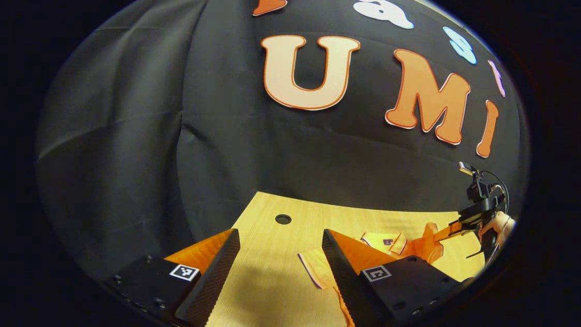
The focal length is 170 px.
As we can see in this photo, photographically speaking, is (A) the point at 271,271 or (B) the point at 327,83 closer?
(A) the point at 271,271

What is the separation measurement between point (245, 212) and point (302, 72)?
0.591 m

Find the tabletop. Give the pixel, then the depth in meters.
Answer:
(260, 282), 0.294 meters

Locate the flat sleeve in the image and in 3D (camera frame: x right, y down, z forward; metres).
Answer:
(315,269), at (0.069, 0.306, 0.341)

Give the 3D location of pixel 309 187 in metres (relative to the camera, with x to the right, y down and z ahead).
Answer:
(0.077, 0.107, 0.656)

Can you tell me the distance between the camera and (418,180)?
499mm

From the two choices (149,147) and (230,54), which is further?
(230,54)

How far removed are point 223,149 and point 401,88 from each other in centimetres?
68.6

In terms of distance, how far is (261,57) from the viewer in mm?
500

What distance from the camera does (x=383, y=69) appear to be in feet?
1.285

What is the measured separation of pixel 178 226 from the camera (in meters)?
0.555

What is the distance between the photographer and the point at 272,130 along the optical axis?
0.599m

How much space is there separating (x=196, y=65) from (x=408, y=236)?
3.523 ft

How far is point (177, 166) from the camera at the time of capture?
53.9 centimetres

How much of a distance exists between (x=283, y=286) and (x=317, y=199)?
0.434 metres

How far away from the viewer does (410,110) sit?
417 mm

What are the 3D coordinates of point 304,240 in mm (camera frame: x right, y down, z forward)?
(45, 267, 457)

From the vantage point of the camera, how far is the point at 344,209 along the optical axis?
2.071ft
